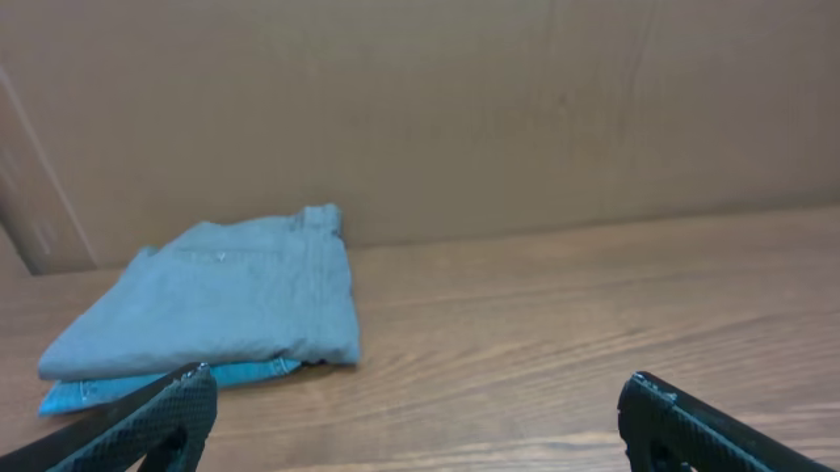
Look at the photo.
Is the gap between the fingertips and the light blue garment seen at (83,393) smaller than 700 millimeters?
yes

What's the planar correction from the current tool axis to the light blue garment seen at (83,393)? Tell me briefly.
Shift 31.3 centimeters to the left and 23.0 centimeters down.

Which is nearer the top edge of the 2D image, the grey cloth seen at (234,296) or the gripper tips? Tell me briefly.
The grey cloth seen at (234,296) is closer to the top edge than the gripper tips.

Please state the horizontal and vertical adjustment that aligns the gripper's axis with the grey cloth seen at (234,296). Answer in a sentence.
It's 19.5 centimeters to the left and 17.9 centimeters down in the gripper's frame.

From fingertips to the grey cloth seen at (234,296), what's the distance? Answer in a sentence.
The Euclidean distance from the gripper fingertips to the grey cloth seen at (234,296) is 39.9 centimeters.

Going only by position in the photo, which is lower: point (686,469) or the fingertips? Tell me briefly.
In the photo, point (686,469) appears lower than the fingertips.

